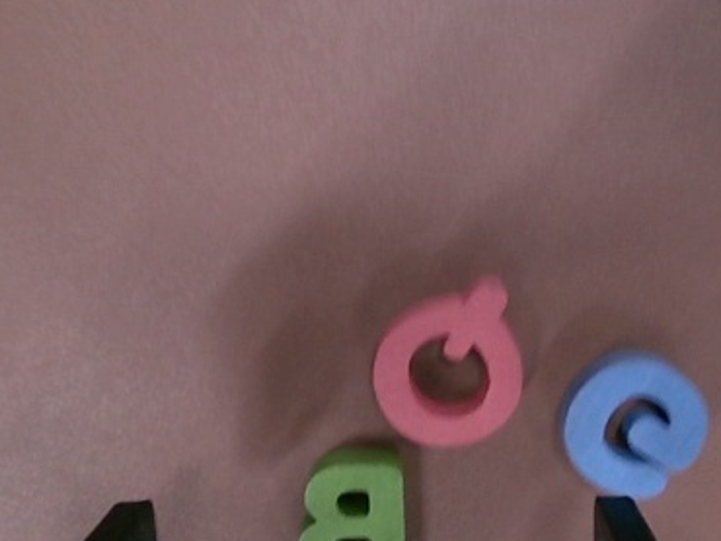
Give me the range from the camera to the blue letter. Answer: About 6.6 inches.
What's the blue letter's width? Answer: About 1.3 inches.
